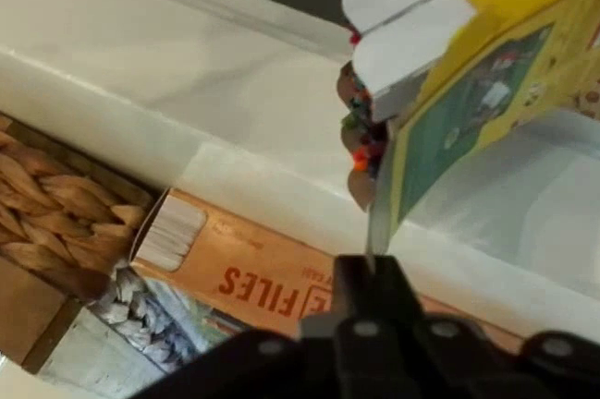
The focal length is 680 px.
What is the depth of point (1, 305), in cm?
37.5
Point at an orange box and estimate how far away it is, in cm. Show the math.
Location: (245, 270)
Edges: (218, 309), (255, 223)
Apparent size = sqrt((255 - 218)^2 + (309 - 223)^2) = 94 px
Real size: about 5.2 cm
Distance = focal length * real size / apparent size = 680 * 5.2 / 94 = 37.6 cm
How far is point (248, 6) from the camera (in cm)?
36.6
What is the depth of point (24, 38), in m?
0.334
